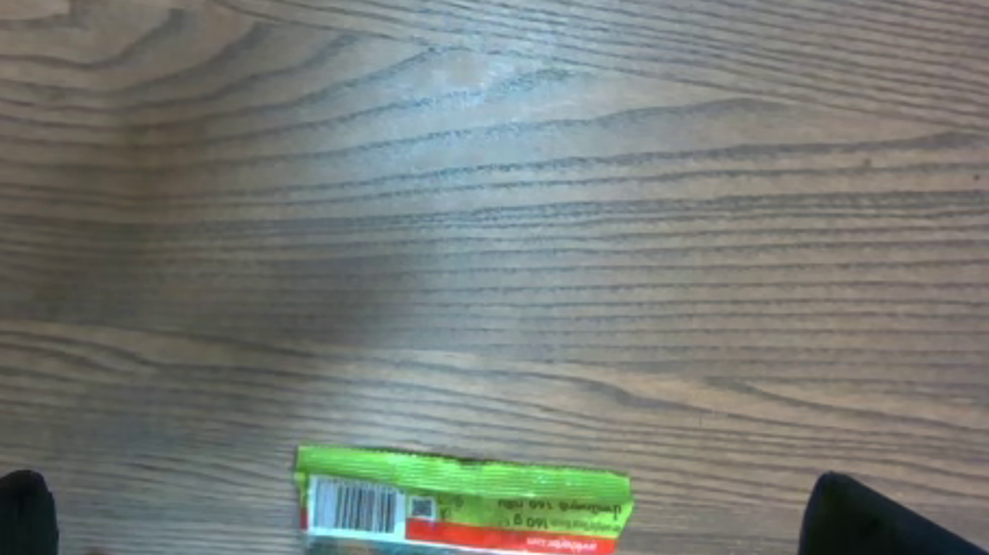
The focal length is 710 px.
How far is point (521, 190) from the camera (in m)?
0.280
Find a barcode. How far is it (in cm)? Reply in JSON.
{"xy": [353, 508], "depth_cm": 29.5}
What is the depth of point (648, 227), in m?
0.290
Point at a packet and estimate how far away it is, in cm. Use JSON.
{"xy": [460, 545], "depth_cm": 30.4}
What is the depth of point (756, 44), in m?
0.283
